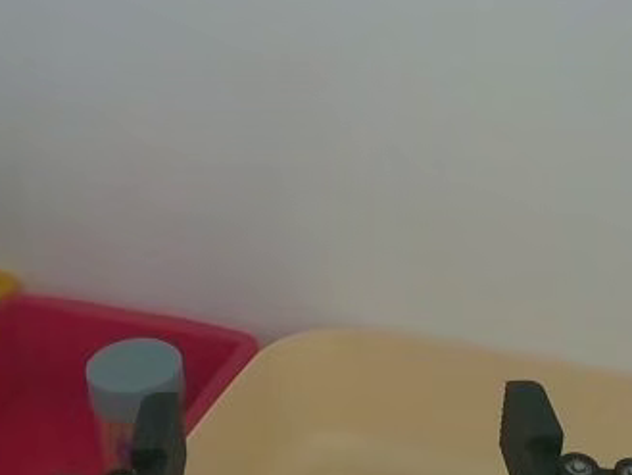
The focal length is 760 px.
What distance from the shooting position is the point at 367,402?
434mm

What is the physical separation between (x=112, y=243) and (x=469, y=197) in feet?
0.754

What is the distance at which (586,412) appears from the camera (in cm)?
40.0

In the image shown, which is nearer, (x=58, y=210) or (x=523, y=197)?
(x=523, y=197)

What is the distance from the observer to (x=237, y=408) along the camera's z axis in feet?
1.263

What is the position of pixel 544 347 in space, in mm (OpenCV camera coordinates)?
(123, 59, 407)

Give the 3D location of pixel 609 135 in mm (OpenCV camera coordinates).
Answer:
(137, -47, 355)

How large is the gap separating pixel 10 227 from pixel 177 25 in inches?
7.69

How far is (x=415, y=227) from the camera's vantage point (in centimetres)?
41.1

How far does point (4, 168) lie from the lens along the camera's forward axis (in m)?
0.489

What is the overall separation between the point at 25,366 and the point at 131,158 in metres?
0.159

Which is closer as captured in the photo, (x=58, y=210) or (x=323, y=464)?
(x=323, y=464)

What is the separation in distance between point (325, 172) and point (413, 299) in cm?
8.7

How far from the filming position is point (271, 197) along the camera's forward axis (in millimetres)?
434

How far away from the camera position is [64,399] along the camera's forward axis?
19.19 inches

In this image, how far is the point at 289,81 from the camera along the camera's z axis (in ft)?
1.319

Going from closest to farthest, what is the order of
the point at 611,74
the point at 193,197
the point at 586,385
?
the point at 611,74 < the point at 586,385 < the point at 193,197

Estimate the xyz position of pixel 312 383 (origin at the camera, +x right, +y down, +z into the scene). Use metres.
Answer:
(-0.002, 0.084, 0.430)

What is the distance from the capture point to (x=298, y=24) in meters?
0.387

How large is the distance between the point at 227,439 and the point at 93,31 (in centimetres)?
23.9

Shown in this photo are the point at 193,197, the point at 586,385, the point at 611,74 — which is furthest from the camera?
the point at 193,197

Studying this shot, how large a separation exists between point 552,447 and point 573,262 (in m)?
0.247
